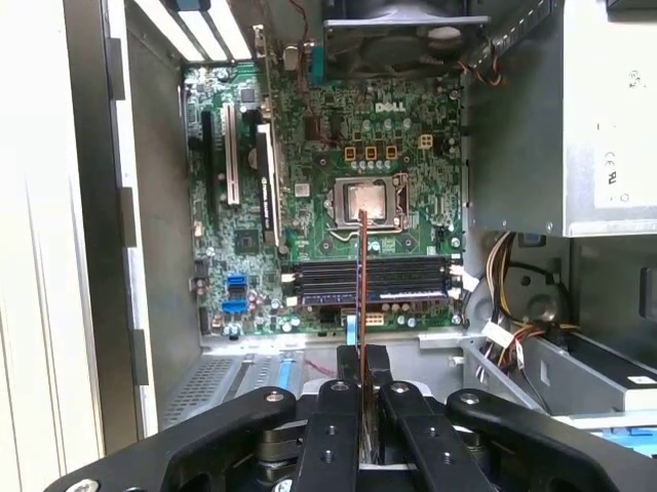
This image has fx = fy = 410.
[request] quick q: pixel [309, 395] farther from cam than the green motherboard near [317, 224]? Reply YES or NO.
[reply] NO
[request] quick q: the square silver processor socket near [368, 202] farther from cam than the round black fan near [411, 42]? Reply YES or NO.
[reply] YES
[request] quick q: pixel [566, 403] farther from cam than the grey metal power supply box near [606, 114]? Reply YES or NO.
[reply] YES
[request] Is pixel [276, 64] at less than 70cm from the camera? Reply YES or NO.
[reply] YES
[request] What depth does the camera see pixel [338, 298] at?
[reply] 35.6cm
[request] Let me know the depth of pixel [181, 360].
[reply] 33.3cm
